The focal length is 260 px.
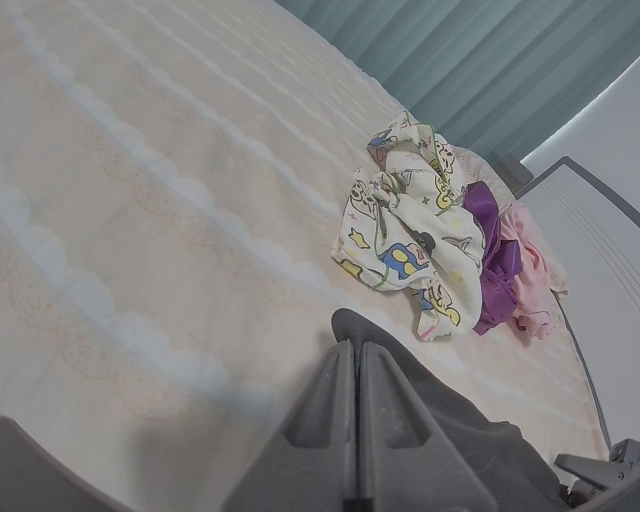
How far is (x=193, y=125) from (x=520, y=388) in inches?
17.33

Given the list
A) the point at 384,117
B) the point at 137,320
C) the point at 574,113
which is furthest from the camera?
the point at 574,113

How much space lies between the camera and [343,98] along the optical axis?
44.1 centimetres

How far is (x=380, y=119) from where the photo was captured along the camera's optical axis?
1.724 feet

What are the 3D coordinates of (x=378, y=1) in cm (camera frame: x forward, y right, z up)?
(88.9, 25.6, 129.0)

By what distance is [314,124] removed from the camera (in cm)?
28.7

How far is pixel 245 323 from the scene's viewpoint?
0.409 feet

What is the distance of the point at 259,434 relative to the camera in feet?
0.33

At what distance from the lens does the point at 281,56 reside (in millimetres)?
373

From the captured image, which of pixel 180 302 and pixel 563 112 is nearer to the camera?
pixel 180 302

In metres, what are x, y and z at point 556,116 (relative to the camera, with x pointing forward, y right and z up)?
(0.965, 1.380, 0.784)

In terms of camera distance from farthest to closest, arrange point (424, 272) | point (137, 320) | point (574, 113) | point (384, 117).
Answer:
point (574, 113) → point (384, 117) → point (424, 272) → point (137, 320)

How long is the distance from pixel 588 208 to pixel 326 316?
1184 mm

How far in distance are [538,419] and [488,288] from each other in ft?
0.69

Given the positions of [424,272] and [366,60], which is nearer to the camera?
[424,272]

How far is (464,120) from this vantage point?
118.7 centimetres

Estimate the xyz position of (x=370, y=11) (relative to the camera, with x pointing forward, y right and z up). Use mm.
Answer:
(937, 224, 1252)

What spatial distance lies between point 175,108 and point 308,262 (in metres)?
0.15

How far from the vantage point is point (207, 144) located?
16.6 centimetres

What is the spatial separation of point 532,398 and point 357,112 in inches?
21.66

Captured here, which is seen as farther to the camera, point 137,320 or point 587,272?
point 587,272

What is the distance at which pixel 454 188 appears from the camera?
0.27 metres

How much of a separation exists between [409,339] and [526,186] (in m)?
1.37
